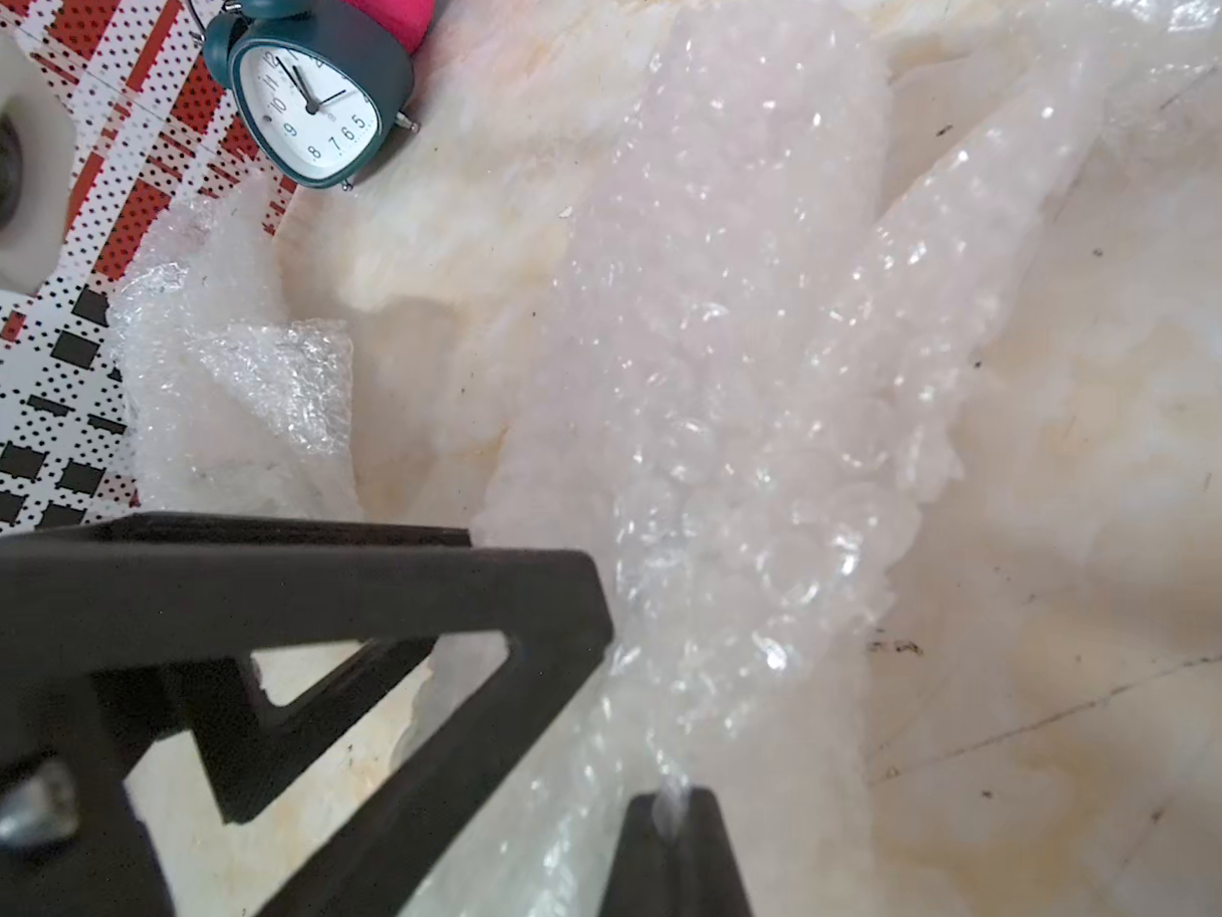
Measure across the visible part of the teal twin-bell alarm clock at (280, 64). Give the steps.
Real span ≈ 8.2 cm
Edges: (237, 102), (350, 5)
Span in the image = √((350 − 237)² + (102 − 5)²) = 149 px
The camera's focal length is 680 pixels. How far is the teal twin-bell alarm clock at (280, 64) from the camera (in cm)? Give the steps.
Depth = focal length × real span ÷ span in the image = 680 × 8.2 ÷ 149 = 37.4 cm
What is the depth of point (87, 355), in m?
0.485
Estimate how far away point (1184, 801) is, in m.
0.120
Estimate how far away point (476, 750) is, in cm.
9.3
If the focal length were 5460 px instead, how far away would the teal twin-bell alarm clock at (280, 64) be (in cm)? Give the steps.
Depth = focal length × real span ÷ span in the image = 5460 × 8.2 ÷ 149 = 300.5 cm
